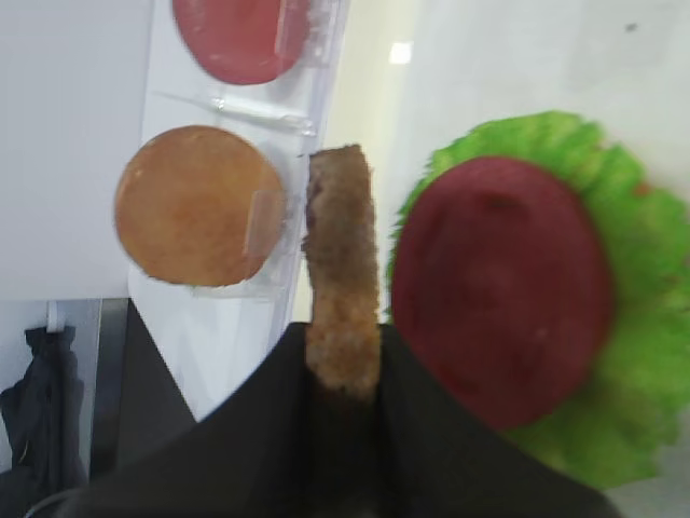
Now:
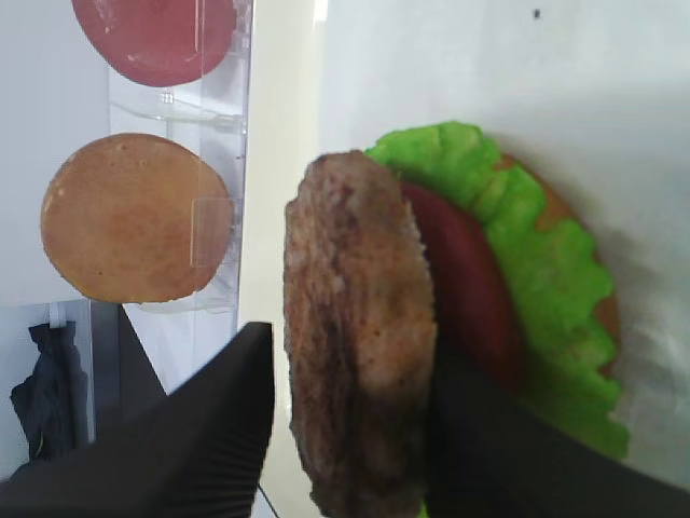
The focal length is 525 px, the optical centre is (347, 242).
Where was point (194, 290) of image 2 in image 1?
[243, 279]
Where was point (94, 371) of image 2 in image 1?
[97, 373]
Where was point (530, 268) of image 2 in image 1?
[626, 229]
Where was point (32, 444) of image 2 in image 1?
[16, 450]
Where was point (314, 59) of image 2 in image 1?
[394, 67]
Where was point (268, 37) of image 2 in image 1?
[355, 44]
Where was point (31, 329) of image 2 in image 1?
[27, 332]
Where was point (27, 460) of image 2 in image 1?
[9, 467]
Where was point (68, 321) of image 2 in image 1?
[67, 326]
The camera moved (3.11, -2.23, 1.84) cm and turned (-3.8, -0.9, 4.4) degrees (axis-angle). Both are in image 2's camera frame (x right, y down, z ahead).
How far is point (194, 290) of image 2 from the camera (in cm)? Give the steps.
Match in image 1: (243, 279)
Lens distortion: small
Without the rotation = (243, 279) rotated by (3.8, 0.9, -4.4) degrees = (254, 252)
Shift in x = 254 - 194 = 60 px
Pixels from centre = 254 - 347 = -93 px
Depth = (focal length * move right - pixels from centre * move ahead) / shift = (525 * 3.11 - (-93) * 1.84) / 60 = (1632.75 - (-171.12)) / 60 = 1803.87 / 60 = 30.1 cm
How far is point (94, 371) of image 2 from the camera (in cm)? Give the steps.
Match in image 1: (97, 373)
Lens distortion: small
Without the rotation = (97, 373) rotated by (3.8, 0.9, -4.4) degrees = (120, 354)
Shift in x = 120 - 94 = 26 px
Pixels from centre = 120 - 347 = -227 px
Depth = (focal length * move right - pixels from centre * move ahead) / shift = (525 * 3.11 - (-227) * 1.84) / 26 = (1632.75 - (-417.68)) / 26 = 2050.43 / 26 = 78.9 cm
